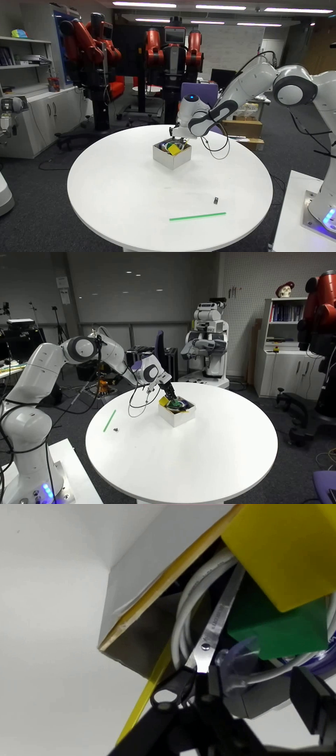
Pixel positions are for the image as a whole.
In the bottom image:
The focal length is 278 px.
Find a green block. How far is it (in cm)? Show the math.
Location: (287, 630)
Edges: (228, 617), (327, 634)
Size in the image = sqrt((327 - 228)^2 + (634 - 617)^2) = 100 px
Actual size: about 6.6 cm
Distance from the camera = focal length * actual size / size in the image = 278 * 6.6 / 100 = 18.3 cm
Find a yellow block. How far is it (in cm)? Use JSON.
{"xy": [303, 553], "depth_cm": 10.7}
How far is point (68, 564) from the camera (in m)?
0.24
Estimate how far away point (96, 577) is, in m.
0.26
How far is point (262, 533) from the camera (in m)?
0.11
